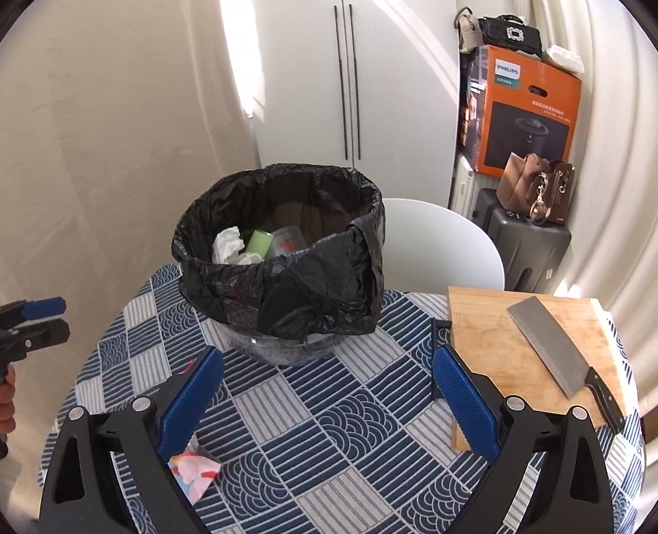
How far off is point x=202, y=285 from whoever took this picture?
~8.7 in.
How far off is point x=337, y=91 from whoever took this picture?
~40.2 in.
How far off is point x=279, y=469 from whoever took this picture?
~8.9 in.
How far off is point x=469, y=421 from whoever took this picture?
~2.8 in.
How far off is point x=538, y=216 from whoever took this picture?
~27.6 in.
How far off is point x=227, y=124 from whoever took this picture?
~39.1 in.
